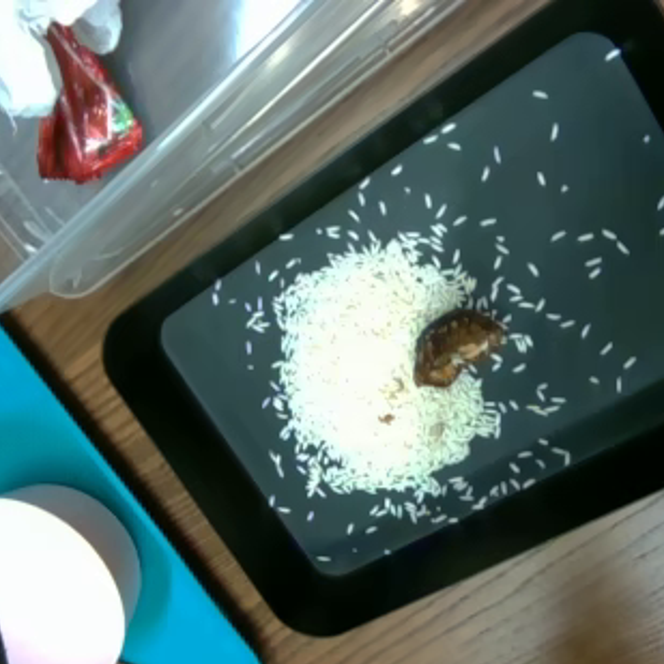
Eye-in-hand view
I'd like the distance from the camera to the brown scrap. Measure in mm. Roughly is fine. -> 303 mm
